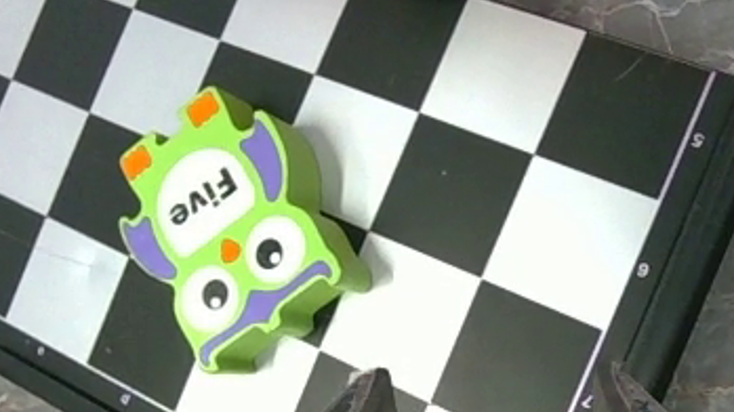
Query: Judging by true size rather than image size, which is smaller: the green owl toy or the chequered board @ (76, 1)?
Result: The green owl toy
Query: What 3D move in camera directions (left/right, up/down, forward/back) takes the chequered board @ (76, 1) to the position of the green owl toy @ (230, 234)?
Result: Right 65 mm, then down 78 mm, then back 50 mm
